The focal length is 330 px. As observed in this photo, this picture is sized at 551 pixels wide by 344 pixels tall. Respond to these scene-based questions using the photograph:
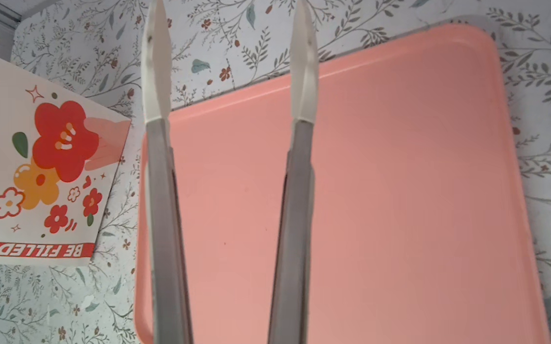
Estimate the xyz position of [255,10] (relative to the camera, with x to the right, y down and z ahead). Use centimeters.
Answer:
(-2.6, -18.1, 39.9)

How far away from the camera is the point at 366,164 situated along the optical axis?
1.007ft

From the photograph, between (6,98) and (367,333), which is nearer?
(367,333)

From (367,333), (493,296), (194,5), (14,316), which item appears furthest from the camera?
(14,316)

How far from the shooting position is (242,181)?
0.358 m

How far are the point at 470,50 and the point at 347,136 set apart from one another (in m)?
0.110

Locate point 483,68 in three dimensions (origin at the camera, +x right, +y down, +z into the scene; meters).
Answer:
(0.158, -0.075, 0.282)

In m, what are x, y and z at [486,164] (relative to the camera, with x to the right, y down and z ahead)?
(0.155, -0.005, 0.270)

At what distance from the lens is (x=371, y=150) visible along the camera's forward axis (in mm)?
307

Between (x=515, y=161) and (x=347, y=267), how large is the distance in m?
0.141

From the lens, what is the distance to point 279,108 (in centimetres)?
35.5

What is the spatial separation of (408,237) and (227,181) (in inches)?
7.29

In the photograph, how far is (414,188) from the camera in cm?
28.8

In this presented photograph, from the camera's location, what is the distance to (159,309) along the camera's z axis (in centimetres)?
8.6

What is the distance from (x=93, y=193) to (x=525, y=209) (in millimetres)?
456

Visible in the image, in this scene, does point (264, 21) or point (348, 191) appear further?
point (264, 21)

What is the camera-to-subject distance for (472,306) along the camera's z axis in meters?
0.257

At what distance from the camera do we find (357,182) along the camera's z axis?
1.007 ft

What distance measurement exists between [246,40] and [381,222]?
248 mm

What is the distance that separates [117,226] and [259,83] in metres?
0.268

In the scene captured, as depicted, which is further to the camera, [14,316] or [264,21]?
[14,316]

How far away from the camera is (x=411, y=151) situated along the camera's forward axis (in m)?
0.294

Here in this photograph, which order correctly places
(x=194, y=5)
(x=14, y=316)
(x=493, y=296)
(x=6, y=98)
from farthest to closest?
1. (x=14, y=316)
2. (x=194, y=5)
3. (x=6, y=98)
4. (x=493, y=296)
